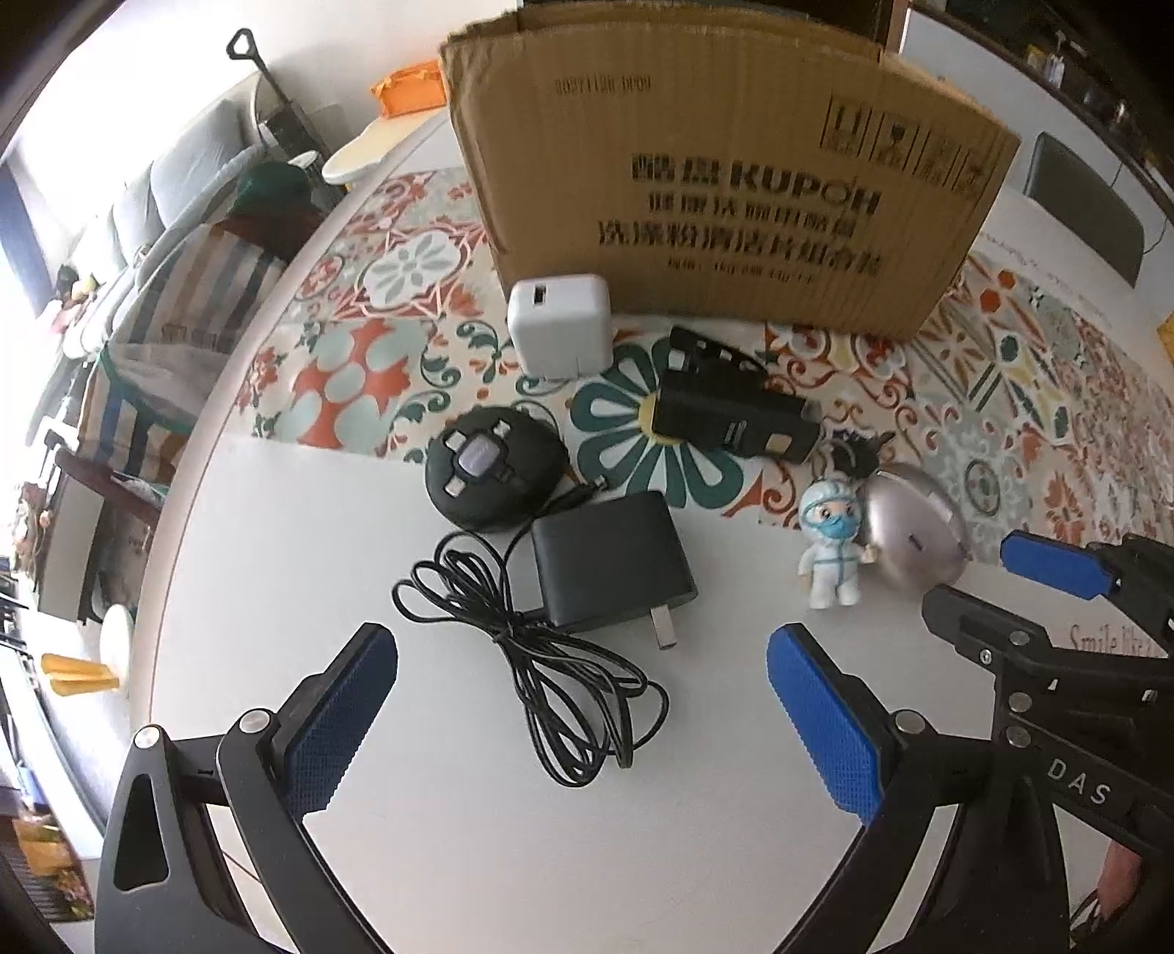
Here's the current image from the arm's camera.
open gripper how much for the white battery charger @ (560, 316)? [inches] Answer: ~1.7 in.
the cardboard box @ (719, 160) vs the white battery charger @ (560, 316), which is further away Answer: The white battery charger.
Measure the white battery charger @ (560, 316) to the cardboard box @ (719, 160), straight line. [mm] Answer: ~94 mm.
